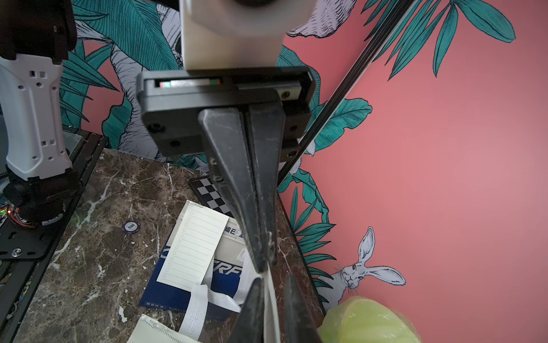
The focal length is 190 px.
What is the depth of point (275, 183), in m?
0.101
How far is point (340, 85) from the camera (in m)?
0.784
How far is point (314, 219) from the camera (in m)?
0.799
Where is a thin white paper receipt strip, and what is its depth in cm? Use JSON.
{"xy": [200, 224], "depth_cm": 33.0}
